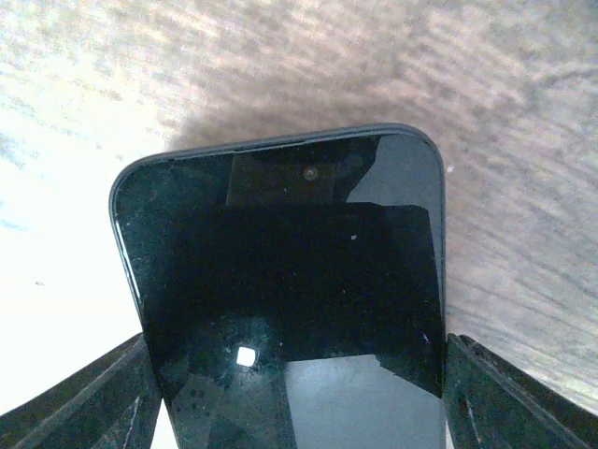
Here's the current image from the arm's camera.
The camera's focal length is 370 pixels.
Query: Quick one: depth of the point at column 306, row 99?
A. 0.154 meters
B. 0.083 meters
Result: B
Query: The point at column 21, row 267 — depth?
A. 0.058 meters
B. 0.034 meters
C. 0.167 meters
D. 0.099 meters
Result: D
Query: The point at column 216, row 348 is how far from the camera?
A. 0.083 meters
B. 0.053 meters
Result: A
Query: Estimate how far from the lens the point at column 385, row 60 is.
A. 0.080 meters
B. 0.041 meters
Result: A
